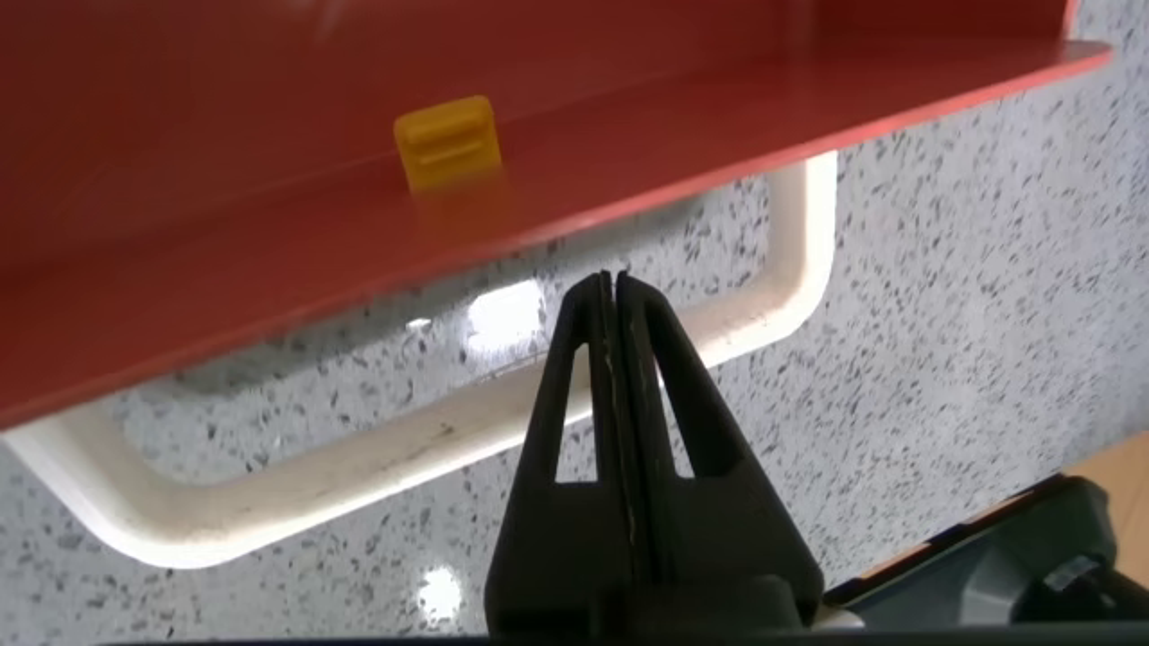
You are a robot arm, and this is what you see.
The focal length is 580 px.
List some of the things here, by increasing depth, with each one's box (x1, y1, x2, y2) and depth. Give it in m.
yellow plastic block: [393, 97, 501, 192], 0.104 m
red shelf: [0, 0, 1108, 429], 0.115 m

